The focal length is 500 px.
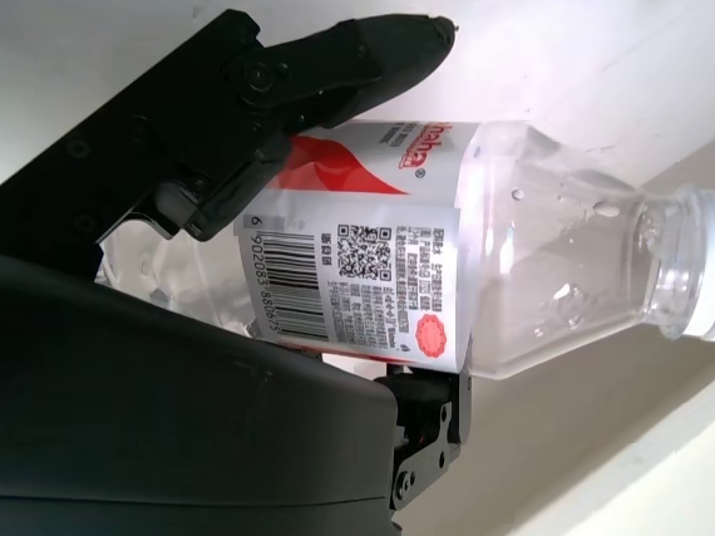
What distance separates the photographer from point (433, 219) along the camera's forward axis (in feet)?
0.309

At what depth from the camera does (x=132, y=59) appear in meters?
0.172

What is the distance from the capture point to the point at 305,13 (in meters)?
0.196

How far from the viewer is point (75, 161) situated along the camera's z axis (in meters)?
0.068

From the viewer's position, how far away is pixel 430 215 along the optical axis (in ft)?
0.309

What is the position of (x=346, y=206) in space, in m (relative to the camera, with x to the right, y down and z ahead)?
(-0.002, -0.012, 0.100)

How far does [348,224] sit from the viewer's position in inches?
3.94

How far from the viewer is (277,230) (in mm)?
106

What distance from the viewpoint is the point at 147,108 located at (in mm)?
73

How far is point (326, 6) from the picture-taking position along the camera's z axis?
7.87 inches

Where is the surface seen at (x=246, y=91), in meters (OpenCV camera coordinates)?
(-0.018, -0.029, 0.080)

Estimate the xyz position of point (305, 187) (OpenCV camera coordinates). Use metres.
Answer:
(-0.011, -0.017, 0.104)
